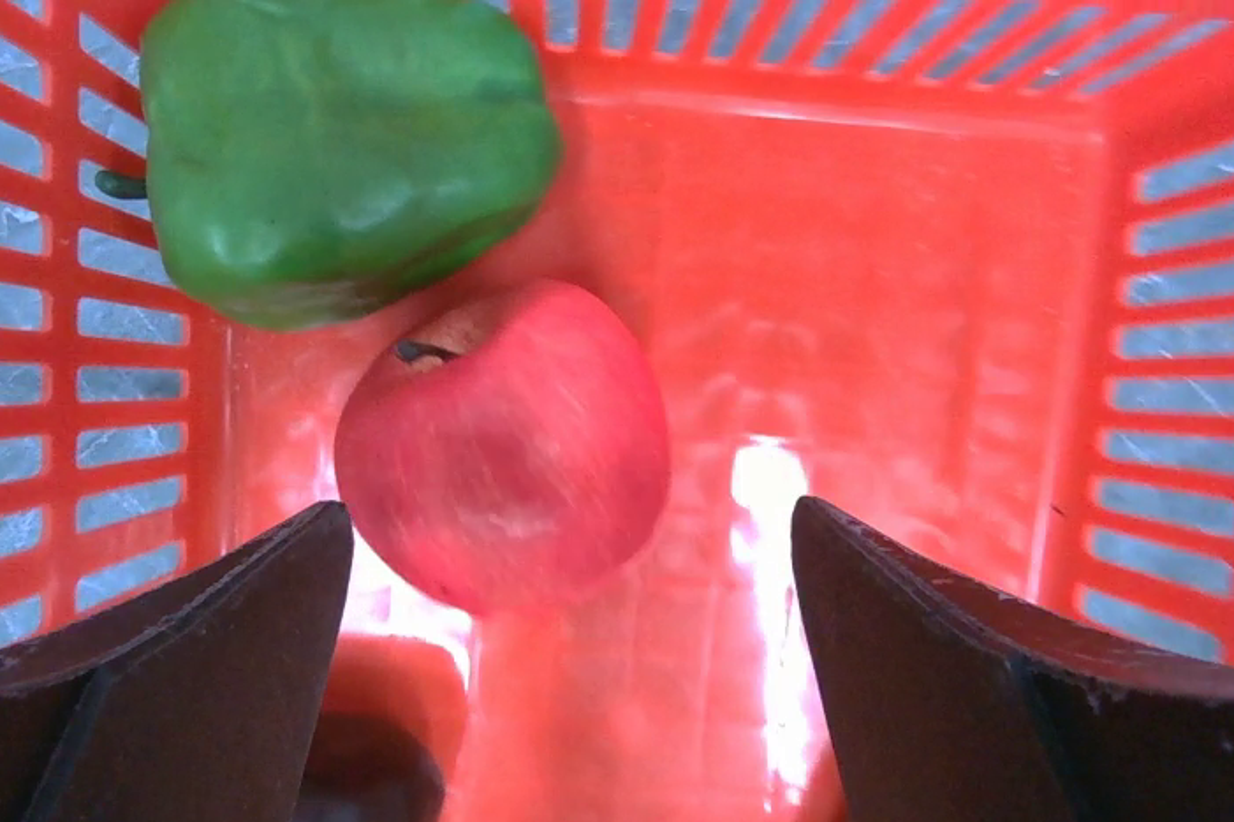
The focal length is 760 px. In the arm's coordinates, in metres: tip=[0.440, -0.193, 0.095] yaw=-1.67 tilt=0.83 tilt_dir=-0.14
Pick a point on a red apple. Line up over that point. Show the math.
Red apple: at (502, 439)
Where the gripper would land: (568, 518)
Offset right in the image ≈ -0.013 m
Offset up in the image ≈ 0.017 m
Image right, in the arm's axes = (cos(yaw), sin(yaw)) = (cos(-1.67), sin(-1.67)) = (-0.099, -0.995)
Image up, in the arm's axes = (-sin(yaw), cos(yaw)) = (0.995, -0.099)
Move = offset right × image right + offset up × image up = -0.013 × (-0.099, -0.995) + 0.017 × (0.995, -0.099) = (0.018, 0.011) m
Target = tip + move = (0.440, -0.193) + (0.018, 0.011) = (0.458, -0.182) m
Length of the move = √(0.018² + 0.011²) = 0.021 m
Already lined up (within 0.02 m)? 0.021 ≥ 0.02, so no
